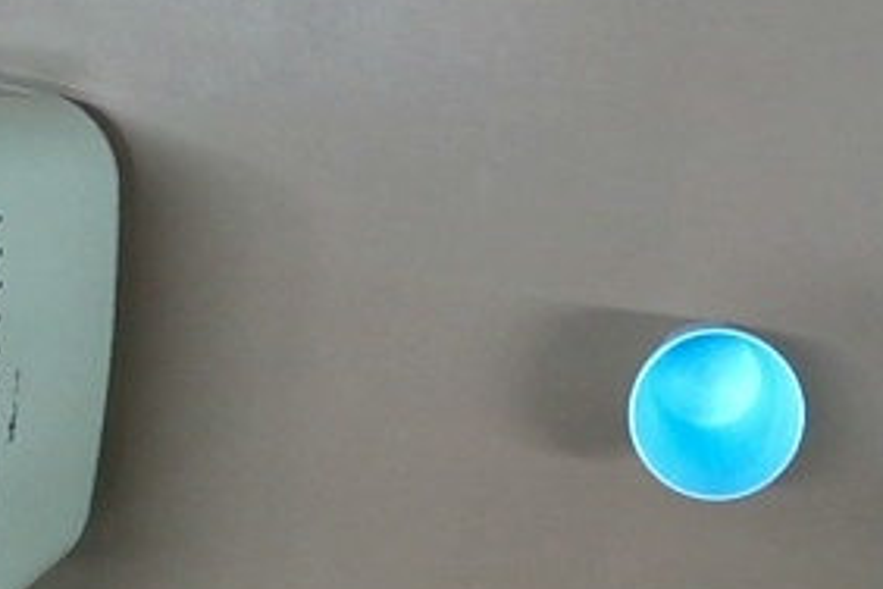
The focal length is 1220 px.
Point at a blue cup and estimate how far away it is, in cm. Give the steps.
Pixel: (718, 405)
Endpoints: (630, 413), (803, 413)
Apparent size = 803 - 630 = 173 px
Actual size ~ 8.0 cm
Distance from the camera = focal length * actual size / apparent size = 1220 * 8.0 / 173 = 56.4 cm
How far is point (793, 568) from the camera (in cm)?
62.7
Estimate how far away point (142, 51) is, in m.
0.613
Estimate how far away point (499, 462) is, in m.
0.628
